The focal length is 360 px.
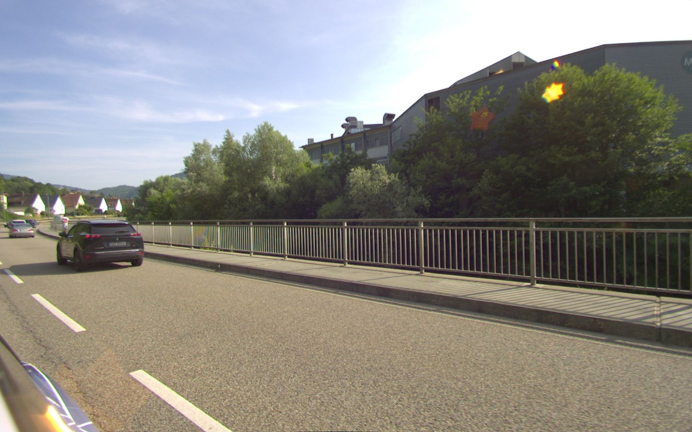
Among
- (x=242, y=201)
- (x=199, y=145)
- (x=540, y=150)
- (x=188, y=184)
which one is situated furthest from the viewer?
(x=199, y=145)

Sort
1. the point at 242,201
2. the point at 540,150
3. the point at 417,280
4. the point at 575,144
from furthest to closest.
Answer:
the point at 242,201 → the point at 417,280 → the point at 540,150 → the point at 575,144

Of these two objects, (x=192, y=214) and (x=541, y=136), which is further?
(x=192, y=214)

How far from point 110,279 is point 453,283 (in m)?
25.9

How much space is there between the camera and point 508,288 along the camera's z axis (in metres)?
27.2

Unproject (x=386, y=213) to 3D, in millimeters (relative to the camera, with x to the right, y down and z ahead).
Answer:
(3495, -85, 27630)

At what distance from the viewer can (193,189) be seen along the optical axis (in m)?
48.2

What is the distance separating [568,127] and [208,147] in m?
45.1

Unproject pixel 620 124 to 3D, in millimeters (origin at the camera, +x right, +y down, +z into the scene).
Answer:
(19718, -6206, 25359)

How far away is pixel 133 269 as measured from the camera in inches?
445

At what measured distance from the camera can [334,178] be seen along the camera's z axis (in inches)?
1843

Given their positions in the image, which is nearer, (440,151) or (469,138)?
(440,151)

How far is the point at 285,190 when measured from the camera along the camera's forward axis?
41506 millimetres

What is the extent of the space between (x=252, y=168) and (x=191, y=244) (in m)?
30.0

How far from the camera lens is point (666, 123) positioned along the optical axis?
77.4 feet

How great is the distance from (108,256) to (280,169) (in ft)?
106

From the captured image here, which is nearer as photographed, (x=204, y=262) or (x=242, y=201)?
(x=204, y=262)

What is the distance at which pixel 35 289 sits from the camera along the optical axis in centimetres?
801

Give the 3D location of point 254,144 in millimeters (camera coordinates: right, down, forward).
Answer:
(-10396, -8240, 43364)

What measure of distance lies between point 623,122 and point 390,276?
21488 millimetres

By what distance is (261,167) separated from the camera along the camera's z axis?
4347 cm

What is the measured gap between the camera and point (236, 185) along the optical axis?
4123cm

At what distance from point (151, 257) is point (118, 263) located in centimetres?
84
